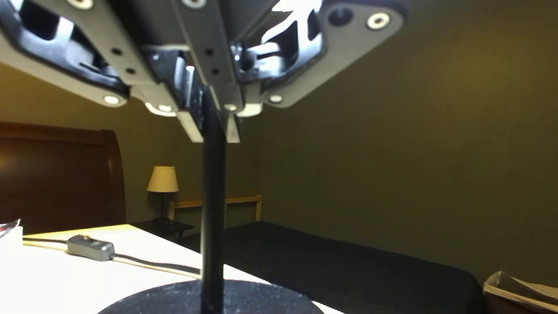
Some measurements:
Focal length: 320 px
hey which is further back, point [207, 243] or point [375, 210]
Point [375, 210]
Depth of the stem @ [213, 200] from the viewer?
0.16 m
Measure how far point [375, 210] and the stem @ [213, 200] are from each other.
2.57 m
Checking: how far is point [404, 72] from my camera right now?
2.49 m
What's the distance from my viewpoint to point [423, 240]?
2.34 m
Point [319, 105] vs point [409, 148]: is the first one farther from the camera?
Yes
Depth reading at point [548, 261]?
1.94 m
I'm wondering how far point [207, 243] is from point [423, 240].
2.51 m
